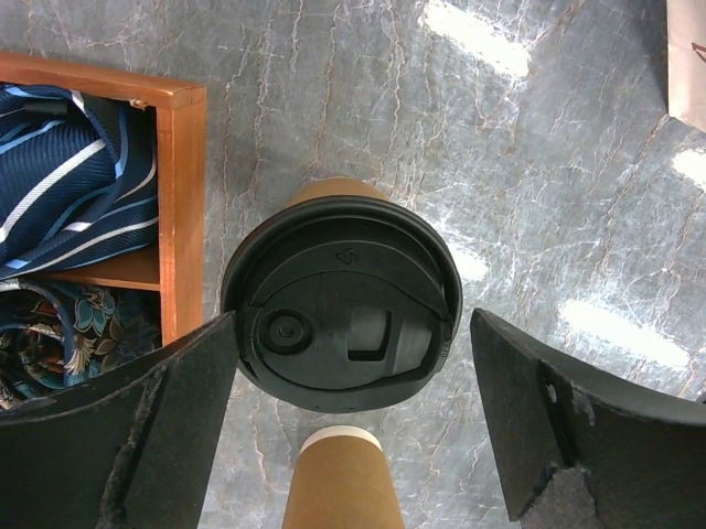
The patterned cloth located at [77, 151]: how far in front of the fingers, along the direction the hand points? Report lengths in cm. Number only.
5.6
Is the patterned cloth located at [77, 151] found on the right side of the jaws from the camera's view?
nope
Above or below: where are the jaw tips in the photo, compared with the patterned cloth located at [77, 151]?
below
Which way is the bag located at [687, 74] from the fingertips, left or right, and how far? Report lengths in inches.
right by 6.7
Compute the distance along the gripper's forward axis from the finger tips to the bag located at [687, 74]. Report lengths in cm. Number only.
13.4
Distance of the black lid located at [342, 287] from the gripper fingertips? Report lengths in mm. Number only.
14
